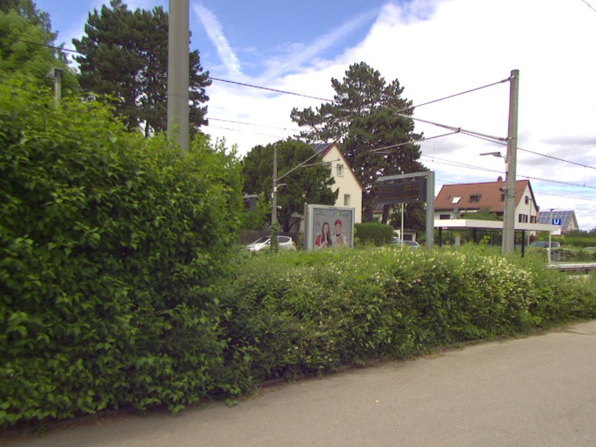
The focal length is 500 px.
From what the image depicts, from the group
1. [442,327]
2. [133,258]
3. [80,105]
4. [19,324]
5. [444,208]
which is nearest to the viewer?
[19,324]

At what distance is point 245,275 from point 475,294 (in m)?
4.21

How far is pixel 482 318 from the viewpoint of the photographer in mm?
8091

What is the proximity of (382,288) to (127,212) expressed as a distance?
3426 millimetres

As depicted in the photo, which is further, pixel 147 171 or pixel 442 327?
pixel 442 327

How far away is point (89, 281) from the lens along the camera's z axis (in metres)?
3.94

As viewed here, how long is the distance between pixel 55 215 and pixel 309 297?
10.2ft

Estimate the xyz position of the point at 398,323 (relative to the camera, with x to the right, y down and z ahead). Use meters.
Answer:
(1.34, 1.30, 6.70)

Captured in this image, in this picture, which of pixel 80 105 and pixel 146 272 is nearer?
pixel 80 105

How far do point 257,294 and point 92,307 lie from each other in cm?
228

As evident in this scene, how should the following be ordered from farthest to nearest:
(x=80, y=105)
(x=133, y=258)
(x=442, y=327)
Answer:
(x=442, y=327)
(x=133, y=258)
(x=80, y=105)

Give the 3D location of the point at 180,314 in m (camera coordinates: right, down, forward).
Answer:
(-1.03, 0.78, 4.42)

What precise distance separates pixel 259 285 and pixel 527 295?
17.6 feet

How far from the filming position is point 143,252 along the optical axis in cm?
427

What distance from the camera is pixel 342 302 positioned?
597cm

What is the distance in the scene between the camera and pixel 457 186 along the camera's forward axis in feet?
244

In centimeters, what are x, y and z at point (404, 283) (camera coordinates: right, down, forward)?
(143, 78, 677)

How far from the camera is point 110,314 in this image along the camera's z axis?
4.04m

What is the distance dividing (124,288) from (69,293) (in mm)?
463

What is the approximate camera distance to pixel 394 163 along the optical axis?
54.8 meters

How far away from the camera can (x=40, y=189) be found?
3.61 m

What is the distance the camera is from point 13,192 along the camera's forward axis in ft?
11.7

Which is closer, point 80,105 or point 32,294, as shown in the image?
point 32,294
